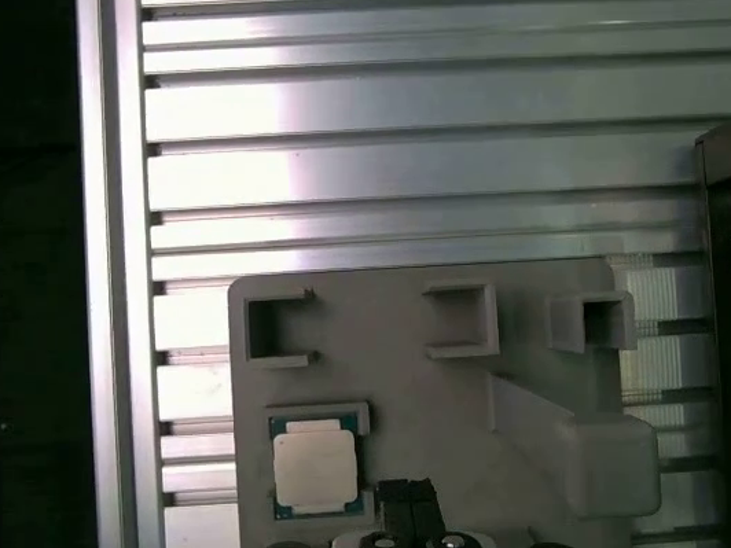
Prompt: What's the range from the camera to the cpu seen at (315,464)? A rough figure will do. Tell me briefly.
Response: Roughly 11 inches.

Prompt: Along the viewing direction, how far away is the grey moulded tray seen at (487,341)? A rough figure will do. Tell me briefly.
Response: I'd say 11 inches.

Prompt: Verify: the point at (73,107) has smaller depth from the camera than the point at (139,469). (yes/no)
Response: No

